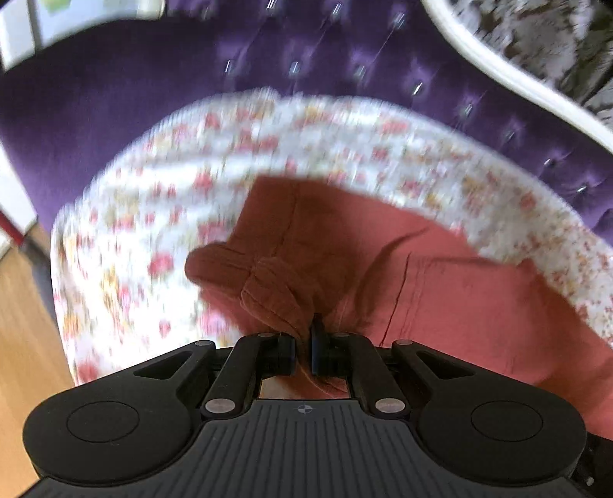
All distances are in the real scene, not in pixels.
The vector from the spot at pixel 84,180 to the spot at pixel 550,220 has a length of 25.5 inches.
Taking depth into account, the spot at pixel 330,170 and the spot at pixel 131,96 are 10.3 inches apart.
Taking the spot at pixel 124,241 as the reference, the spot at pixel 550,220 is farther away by 4.3 inches.
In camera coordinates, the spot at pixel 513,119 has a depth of 14.3 inches.
